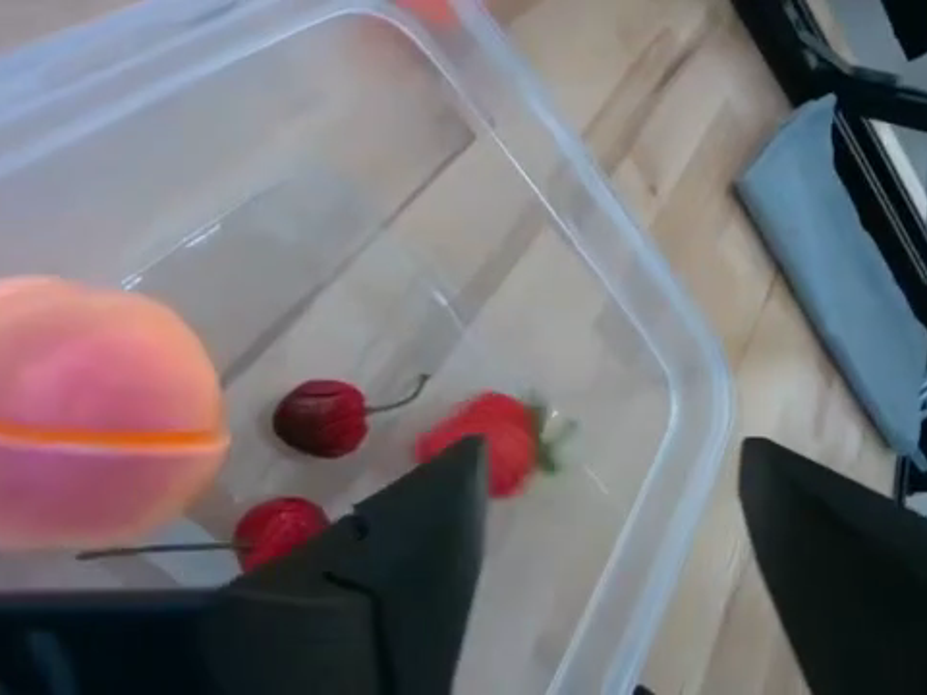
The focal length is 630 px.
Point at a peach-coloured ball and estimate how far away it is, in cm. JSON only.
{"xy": [72, 410], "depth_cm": 10.6}
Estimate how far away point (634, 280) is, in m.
0.196
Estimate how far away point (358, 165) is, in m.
0.208
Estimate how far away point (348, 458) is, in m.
0.183
